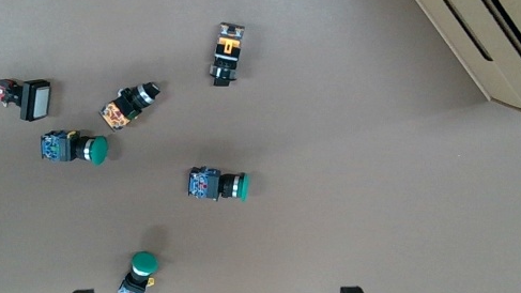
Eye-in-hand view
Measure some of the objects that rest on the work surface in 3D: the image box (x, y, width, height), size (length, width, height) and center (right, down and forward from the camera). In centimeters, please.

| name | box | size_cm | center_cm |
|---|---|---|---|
| small blue electronic component | [41, 130, 67, 35] | [8.2, 3.6, 3.2] | [-24.6, -0.2, 54.3] |
| small blue electronic component | [188, 167, 60, 35] | [7.8, 4.1, 3.0] | [-5.6, 5.1, 56.3] |

